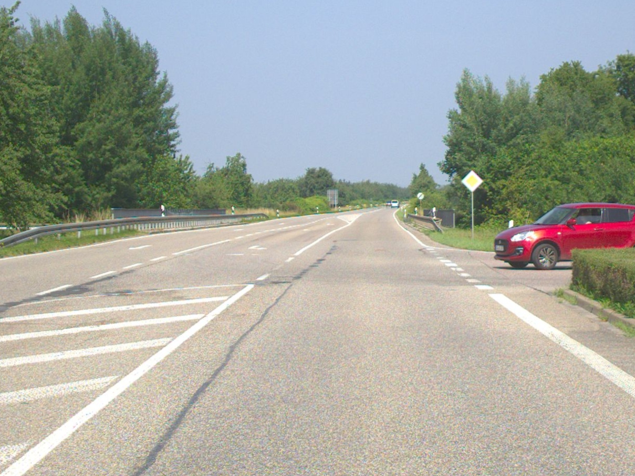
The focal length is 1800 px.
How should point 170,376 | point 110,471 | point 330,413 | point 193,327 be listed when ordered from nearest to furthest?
1. point 110,471
2. point 330,413
3. point 170,376
4. point 193,327

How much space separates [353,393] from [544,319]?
949 centimetres

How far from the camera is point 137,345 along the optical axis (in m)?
18.8

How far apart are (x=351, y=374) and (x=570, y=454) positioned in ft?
16.4

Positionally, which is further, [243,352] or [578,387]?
[243,352]

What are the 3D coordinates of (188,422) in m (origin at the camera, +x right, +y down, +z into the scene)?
(-0.88, 1.26, 12.40)

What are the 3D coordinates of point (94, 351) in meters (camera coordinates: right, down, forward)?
(-2.23, 1.13, 18.08)

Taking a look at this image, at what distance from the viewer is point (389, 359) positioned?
56.7 ft

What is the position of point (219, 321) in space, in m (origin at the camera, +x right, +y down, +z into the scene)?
(-1.24, 1.04, 22.62)

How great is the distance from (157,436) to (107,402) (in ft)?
6.87

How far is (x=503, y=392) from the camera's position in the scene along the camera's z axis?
1438 centimetres

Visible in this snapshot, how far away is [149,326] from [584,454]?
11394 mm

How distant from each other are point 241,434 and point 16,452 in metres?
1.59

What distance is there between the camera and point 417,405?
1342 cm

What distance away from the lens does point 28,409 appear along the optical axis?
1313cm

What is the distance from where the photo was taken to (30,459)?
10634 millimetres

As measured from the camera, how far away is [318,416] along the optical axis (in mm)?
12600

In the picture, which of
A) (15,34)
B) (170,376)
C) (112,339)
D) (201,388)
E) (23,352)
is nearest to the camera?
(201,388)

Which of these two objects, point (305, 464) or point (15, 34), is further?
point (15, 34)

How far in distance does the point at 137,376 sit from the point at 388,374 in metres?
2.18

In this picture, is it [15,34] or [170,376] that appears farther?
[15,34]

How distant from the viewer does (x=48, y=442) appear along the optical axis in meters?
11.4

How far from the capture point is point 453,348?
740 inches
